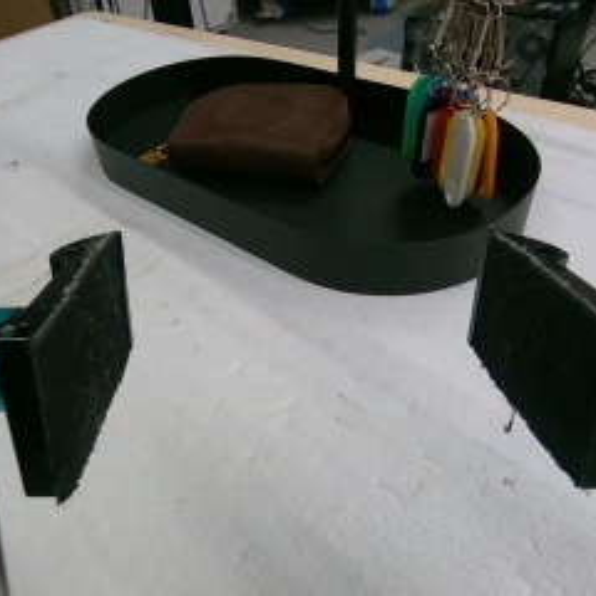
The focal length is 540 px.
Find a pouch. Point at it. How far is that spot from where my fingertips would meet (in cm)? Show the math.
Where the fingertips would meet: at (300, 328), depth ~ 11.2 cm
Pouch: at (266, 132), depth ~ 31.8 cm
Forward = object depth - fingertip depth = 31.8 - 11.2 = 20.6 cm
Right of the fingertips ~ -0.4 cm
Down from the fingertips ~ -10.3 cm
Total distance = sqrt(forward**2 + right**2 + down**2) = sqrt(20.6**2 + (-0.4)**2 + (-10.3)**2) = 23.0 cm
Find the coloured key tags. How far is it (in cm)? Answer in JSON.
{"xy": [453, 137], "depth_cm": 26.0}
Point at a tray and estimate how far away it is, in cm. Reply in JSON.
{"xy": [378, 261], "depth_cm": 23.5}
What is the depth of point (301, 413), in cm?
20.5
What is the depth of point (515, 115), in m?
0.369
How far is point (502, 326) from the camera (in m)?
0.101
